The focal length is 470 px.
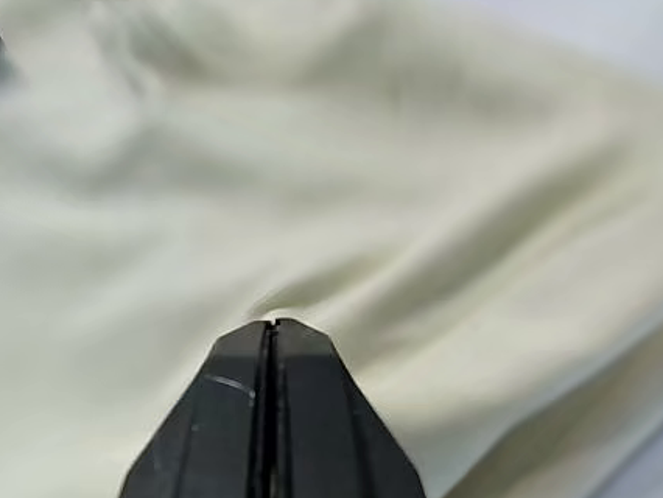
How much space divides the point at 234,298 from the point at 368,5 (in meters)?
0.12

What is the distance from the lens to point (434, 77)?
0.15m

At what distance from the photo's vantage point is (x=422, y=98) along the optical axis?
150mm

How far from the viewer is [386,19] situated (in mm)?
169

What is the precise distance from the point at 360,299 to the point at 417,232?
0.078 ft

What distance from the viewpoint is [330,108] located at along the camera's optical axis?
15.5 centimetres

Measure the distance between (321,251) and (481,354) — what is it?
0.149 feet

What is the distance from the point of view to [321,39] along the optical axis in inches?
6.70

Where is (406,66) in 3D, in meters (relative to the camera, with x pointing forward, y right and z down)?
(0.157, 0.022, -0.056)

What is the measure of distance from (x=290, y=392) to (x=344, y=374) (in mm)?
11

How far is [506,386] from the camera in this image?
0.09 meters

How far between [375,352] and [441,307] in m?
0.02

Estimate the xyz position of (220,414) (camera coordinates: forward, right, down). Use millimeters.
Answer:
(62, -15, 23)

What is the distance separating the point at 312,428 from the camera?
0.06 m

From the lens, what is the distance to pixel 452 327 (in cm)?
10.7

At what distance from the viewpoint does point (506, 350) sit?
0.313ft

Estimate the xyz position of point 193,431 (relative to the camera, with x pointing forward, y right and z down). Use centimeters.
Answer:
(6.0, -1.8, 2.5)
